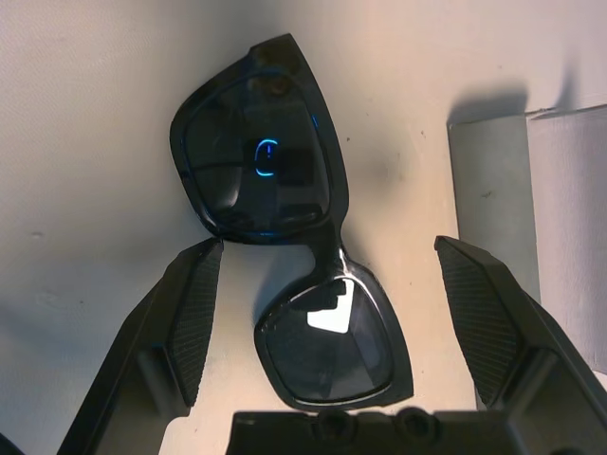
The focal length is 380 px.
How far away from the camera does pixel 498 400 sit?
8.4 cm

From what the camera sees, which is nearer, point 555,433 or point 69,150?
point 555,433

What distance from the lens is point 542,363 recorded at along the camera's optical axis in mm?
76

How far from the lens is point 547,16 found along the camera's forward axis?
7.17 inches

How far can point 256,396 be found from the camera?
0.459ft

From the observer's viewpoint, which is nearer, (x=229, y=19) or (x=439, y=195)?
(x=229, y=19)

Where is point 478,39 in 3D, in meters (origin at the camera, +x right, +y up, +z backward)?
(0.082, 0.085, -0.167)

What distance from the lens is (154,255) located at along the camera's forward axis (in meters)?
0.12

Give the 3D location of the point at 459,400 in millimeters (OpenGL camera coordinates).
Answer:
(78, -83, -178)

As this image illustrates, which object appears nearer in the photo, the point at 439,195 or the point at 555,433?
the point at 555,433

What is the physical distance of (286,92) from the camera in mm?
123

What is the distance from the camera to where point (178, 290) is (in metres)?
0.09

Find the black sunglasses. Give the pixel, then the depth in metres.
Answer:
(261, 166), 0.126 metres

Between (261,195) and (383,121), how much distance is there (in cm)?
6.2

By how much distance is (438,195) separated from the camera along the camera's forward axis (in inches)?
6.48

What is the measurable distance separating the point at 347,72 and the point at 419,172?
0.169 feet

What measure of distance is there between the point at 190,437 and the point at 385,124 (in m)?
0.14

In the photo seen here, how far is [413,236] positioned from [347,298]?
0.04 metres
